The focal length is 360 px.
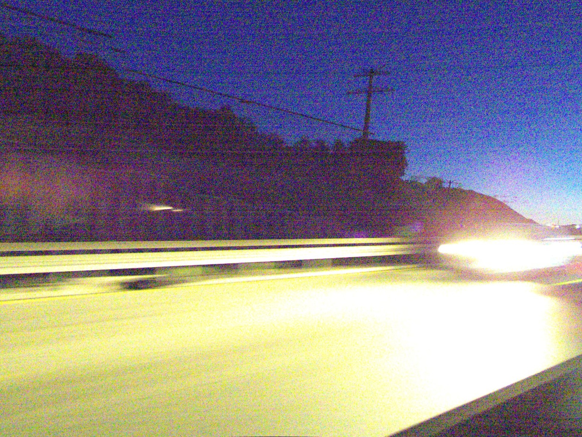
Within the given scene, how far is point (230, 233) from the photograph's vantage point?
2243 inches

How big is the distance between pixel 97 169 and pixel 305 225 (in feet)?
116

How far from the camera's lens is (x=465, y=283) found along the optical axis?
29.7 ft

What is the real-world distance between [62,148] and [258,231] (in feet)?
111

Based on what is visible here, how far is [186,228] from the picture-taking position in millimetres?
52785

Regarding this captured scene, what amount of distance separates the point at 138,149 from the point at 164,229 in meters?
20.0

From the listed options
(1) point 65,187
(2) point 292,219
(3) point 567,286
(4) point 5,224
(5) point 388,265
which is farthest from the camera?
(2) point 292,219

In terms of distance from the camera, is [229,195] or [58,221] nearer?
[58,221]

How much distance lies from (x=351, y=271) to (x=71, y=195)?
45595 millimetres

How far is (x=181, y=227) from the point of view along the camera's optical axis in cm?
5219

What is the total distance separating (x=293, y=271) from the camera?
9747mm

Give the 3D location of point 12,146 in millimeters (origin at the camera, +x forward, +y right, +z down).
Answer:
(41739, -33320, -8212)

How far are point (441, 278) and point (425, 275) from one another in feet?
1.44

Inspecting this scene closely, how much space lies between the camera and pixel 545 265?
1077cm

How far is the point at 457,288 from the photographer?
8.27 meters

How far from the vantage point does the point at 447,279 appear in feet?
31.2

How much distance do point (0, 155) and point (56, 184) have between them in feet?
20.7

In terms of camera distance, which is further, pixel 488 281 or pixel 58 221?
pixel 58 221

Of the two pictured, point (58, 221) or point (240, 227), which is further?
point (240, 227)

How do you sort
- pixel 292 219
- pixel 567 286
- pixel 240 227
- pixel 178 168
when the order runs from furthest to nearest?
1. pixel 178 168
2. pixel 292 219
3. pixel 240 227
4. pixel 567 286

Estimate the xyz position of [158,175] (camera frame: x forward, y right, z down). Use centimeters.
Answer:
(5033, -1882, -581)

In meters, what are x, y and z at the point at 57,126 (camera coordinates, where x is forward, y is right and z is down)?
(58.53, -38.92, -14.65)

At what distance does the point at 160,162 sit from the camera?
65.2 metres
